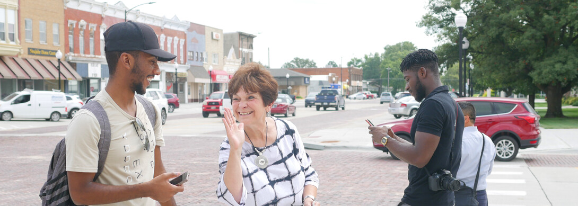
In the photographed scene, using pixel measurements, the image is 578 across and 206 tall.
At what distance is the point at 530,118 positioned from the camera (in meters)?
12.1

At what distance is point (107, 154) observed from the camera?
2467 millimetres

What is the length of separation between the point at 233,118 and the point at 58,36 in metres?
41.4

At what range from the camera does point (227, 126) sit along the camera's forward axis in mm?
2734

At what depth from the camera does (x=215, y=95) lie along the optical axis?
32.2 meters

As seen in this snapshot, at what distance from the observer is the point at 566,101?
55438mm

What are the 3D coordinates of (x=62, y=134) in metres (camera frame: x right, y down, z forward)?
(-8.42, 1.16, 18.92)

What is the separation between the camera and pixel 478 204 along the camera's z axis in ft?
14.7

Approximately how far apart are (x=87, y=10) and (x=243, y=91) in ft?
144

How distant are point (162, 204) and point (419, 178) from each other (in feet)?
5.57

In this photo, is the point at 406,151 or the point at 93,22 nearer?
the point at 406,151

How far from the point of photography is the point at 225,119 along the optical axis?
277 cm

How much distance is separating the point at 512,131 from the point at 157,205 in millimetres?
8721

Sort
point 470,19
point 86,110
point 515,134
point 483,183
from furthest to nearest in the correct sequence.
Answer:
point 470,19 → point 515,134 → point 483,183 → point 86,110

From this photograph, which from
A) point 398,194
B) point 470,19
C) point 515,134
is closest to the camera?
point 398,194

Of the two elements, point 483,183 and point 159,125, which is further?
point 483,183

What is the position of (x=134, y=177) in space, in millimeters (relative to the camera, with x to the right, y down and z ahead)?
(-789, 382, 2594)

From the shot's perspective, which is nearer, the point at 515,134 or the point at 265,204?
the point at 265,204

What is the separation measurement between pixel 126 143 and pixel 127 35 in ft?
1.79

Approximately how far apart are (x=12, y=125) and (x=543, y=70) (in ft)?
85.1

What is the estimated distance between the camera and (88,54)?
42.9 meters

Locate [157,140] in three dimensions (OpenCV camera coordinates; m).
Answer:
(-0.78, 0.22, 3.02)

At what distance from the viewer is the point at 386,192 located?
27.7ft
